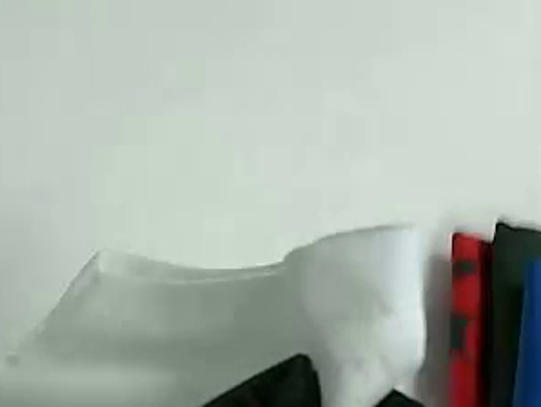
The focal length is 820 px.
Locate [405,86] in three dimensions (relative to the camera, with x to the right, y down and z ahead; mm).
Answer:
(62, -54, 376)

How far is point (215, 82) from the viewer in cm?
37.0

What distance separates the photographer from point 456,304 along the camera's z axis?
0.304m

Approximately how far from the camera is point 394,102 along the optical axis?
37.1 centimetres

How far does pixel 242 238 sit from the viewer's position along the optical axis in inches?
13.15

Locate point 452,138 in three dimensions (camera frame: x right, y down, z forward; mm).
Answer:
(82, -29, 364)

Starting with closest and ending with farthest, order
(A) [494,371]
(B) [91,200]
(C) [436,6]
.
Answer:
1. (A) [494,371]
2. (B) [91,200]
3. (C) [436,6]

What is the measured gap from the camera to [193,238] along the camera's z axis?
0.333 meters

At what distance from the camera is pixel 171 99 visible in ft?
1.194

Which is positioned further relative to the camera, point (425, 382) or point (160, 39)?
point (160, 39)

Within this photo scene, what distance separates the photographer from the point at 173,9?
0.386 meters

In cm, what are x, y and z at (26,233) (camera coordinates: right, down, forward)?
(-9.3, 1.2, 33.0)

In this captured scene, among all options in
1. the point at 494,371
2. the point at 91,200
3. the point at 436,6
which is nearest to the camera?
the point at 494,371

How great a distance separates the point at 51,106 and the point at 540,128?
214 mm

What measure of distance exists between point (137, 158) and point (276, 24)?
0.094m

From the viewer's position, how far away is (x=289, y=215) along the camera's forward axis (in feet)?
1.119

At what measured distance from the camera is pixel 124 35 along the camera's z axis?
1.239 feet

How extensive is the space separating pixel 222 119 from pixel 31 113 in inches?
3.03

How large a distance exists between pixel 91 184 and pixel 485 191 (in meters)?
0.166

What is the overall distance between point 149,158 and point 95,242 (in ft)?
0.141

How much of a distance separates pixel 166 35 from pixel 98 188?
0.268 ft

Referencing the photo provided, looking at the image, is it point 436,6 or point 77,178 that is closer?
point 77,178
